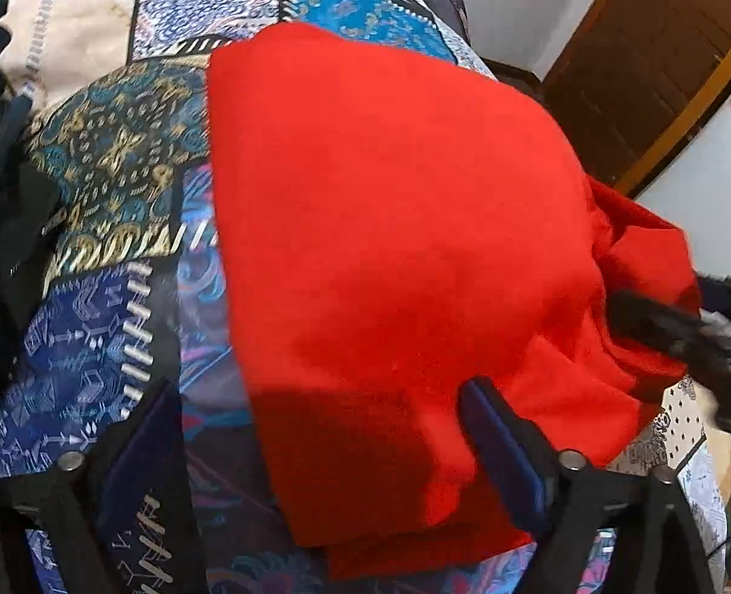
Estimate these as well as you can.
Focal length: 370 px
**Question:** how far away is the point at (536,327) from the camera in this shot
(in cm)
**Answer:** 11.7 centimetres

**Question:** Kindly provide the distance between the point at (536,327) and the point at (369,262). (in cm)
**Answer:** 6.3 centimetres

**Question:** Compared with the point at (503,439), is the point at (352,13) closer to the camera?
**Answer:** No

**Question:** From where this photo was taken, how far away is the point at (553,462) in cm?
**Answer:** 7.2 centimetres

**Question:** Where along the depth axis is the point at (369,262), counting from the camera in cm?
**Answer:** 10.2 centimetres

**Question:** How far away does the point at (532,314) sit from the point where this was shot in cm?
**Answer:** 11.4 centimetres

